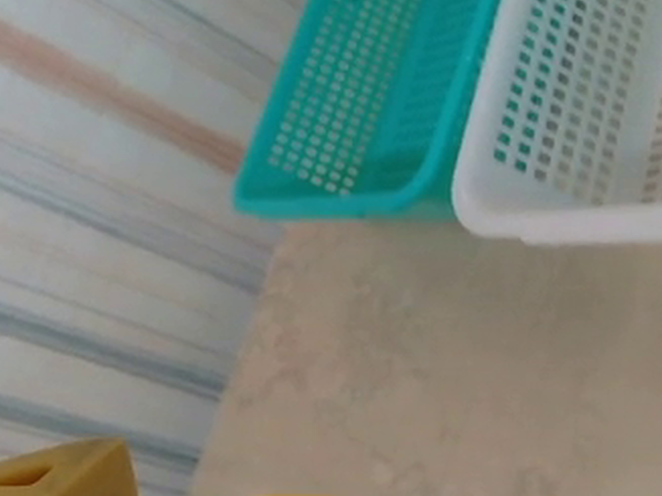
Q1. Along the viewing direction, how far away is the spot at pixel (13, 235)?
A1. The spot at pixel (13, 235) sits 74.5 centimeters from the camera.

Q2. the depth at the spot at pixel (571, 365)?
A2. Relative to the camera, the spot at pixel (571, 365) sits at a depth of 45.3 centimeters.

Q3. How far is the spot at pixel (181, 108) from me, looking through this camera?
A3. The distance between the lens and the spot at pixel (181, 108) is 82.6 centimeters.

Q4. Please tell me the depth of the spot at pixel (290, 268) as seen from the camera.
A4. From the viewpoint of this photo, the spot at pixel (290, 268) is 76.5 centimeters away.

